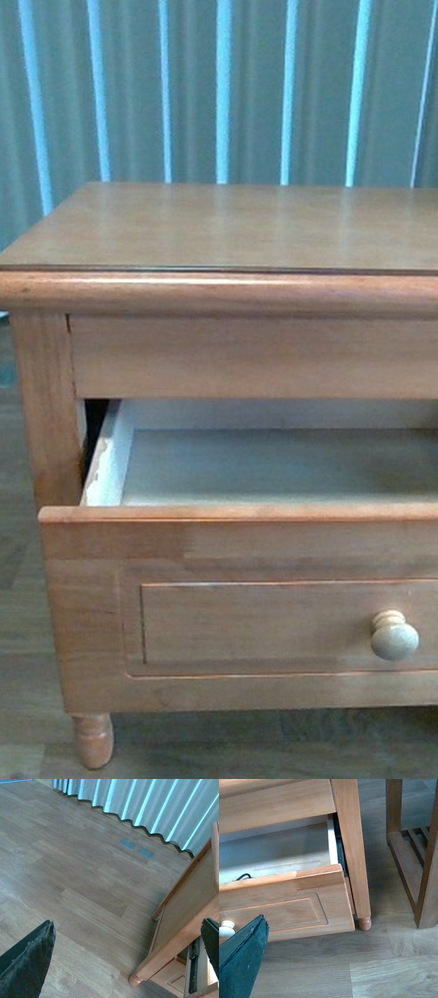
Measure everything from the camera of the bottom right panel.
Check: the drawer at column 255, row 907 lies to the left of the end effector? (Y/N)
Y
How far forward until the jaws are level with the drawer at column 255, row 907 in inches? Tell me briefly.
Looks like 6.1in.
